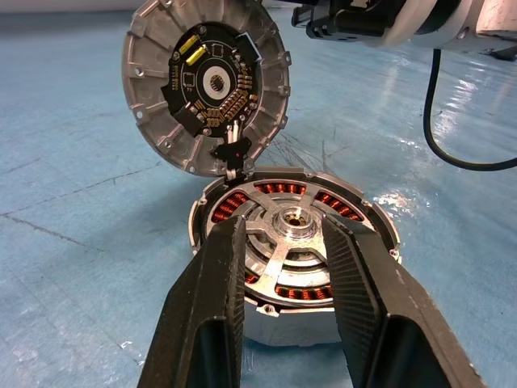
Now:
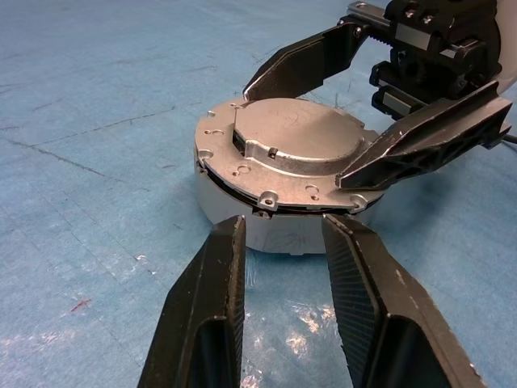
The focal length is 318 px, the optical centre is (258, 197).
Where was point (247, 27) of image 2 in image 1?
hidden
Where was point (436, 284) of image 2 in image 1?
hidden
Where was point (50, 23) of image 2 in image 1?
[30, 75]
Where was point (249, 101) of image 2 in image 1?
moved
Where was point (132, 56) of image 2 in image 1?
[115, 108]
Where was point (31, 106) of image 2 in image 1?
[7, 167]
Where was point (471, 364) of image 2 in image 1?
on the gripper
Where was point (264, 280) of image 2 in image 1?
[263, 362]
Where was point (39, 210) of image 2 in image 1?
[11, 292]
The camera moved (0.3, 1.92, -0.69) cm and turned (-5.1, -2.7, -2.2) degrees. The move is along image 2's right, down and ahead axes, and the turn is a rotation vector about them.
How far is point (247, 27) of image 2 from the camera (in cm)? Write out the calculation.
Match in image 1: hidden, so can't triangulate
Depth ≈ 37.4 cm
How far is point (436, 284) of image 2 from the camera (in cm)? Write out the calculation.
Match in image 1: hidden, so can't triangulate
Depth ≈ 14.9 cm
